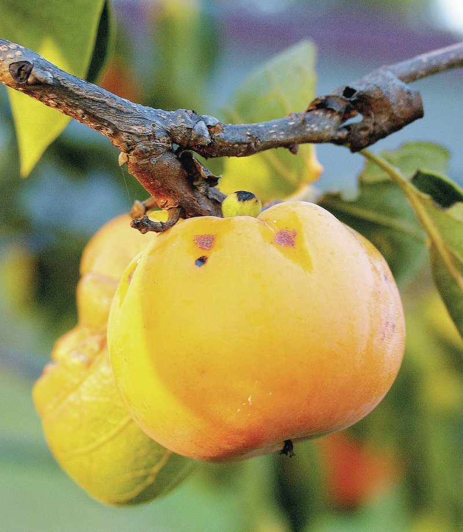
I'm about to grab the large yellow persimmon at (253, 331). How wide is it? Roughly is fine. Around 7 centimeters.
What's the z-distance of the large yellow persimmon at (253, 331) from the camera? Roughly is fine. Around 22 centimeters.
